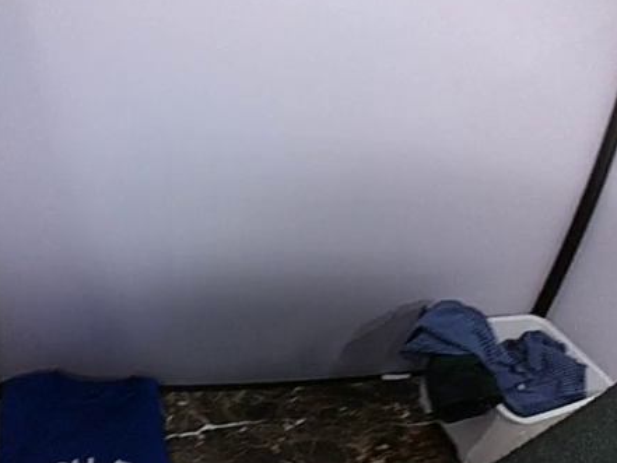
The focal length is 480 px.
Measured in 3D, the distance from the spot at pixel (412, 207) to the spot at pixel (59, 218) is 57.3 cm.
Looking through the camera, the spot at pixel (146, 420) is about 64.3 cm away.
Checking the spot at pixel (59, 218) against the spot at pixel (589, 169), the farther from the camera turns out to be the spot at pixel (589, 169).
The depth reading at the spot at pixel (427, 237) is 86.7 cm.
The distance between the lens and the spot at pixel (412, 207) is 82.5 cm.
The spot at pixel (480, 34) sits 71.8 cm from the camera.
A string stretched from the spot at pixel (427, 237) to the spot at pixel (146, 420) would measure 57.5 cm.
